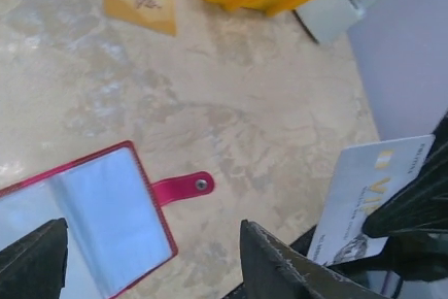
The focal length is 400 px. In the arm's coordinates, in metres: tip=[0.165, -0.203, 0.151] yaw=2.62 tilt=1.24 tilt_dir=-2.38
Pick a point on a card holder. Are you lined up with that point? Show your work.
Card holder: pixel (107, 199)
Spot straight below the gripper: (13, 249)
Gap right in the image ~ 0.062 m
Gap up in the image ~ 0.039 m
Image right, in the arm's axes = (cos(yaw), sin(yaw)) = (cos(2.62), sin(2.62)) = (-0.867, 0.498)
Image up, in the arm's axes = (-sin(yaw), cos(yaw)) = (-0.498, -0.867)
Move = gap right * image right + gap up * image up = 0.062 * (-0.867, 0.498) + 0.039 * (-0.498, -0.867) = (-0.073, -0.003) m
Goal = tip + move = (0.165, -0.203) + (-0.073, -0.003) = (0.092, -0.206) m
Length of the move = sqrt((-0.073)**2 + (-0.003)**2) = 0.073 m
Lined up (within 0.02 m)? 0.073 >= 0.02, so no
